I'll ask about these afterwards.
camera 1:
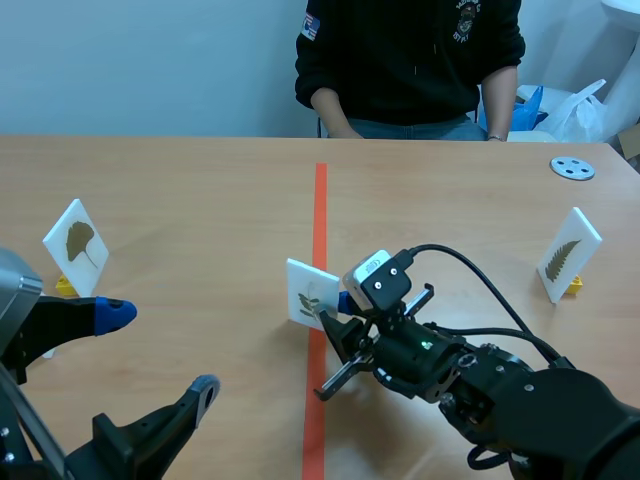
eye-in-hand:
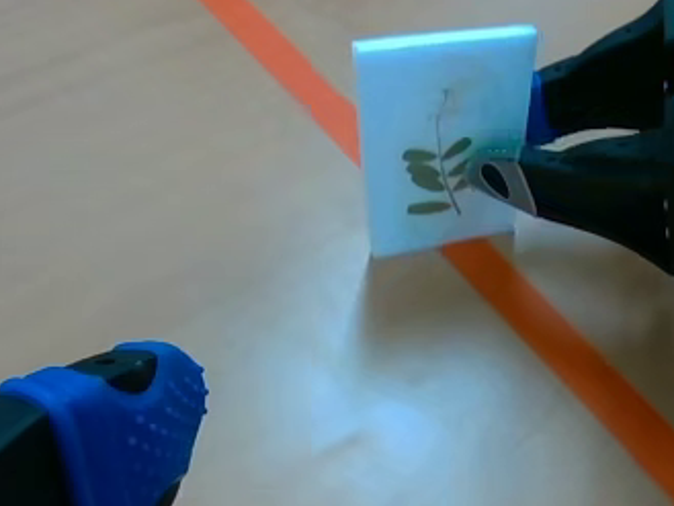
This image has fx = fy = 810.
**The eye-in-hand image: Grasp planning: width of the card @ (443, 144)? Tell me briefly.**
A grasp on the card @ (443, 144) requires a jaw opening of about 0.057 metres.

